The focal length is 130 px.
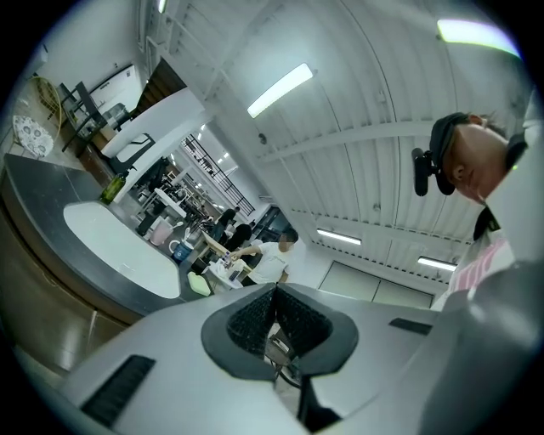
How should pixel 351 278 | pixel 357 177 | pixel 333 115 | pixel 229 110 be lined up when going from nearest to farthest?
pixel 333 115
pixel 357 177
pixel 229 110
pixel 351 278

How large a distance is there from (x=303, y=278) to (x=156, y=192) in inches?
182.91

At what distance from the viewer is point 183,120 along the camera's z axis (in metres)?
2.023

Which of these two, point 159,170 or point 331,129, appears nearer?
point 331,129

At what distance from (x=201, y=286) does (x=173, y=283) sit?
12.6cm

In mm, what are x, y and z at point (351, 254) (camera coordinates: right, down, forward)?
(2528, 1129, 3737)

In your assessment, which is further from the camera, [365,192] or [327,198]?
[327,198]

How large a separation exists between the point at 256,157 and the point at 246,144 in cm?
36.7

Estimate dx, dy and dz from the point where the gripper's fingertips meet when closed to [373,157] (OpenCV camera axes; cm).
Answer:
(131.3, -87.9, 124.0)

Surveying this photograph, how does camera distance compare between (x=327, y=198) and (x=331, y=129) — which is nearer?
(x=331, y=129)

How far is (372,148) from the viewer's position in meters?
1.269

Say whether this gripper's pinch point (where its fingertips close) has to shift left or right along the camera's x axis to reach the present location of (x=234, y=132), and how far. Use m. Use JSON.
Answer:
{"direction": "left", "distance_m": 0.867}

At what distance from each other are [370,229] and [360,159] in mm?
1550

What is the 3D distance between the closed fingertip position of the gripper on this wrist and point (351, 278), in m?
4.563

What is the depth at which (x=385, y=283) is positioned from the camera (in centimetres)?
284.3

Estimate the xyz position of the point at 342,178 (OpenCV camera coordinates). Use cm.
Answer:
(115.9, -69.7, 197.5)

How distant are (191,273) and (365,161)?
7.141ft

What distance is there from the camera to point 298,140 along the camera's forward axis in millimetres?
1910

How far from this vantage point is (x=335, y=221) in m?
2.919

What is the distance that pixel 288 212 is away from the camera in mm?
3863

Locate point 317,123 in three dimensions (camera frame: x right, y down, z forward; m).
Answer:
(0.608, -1.341, 1.490)

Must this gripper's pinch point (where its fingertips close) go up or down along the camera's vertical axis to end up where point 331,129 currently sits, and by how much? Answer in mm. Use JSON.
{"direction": "up", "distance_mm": 1276}

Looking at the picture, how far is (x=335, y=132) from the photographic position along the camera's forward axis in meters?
1.407

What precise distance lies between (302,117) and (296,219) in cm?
298.9

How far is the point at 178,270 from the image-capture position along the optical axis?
1.453 feet

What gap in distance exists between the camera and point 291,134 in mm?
1893

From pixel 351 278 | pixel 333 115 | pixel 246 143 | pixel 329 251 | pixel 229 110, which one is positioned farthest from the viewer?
pixel 329 251
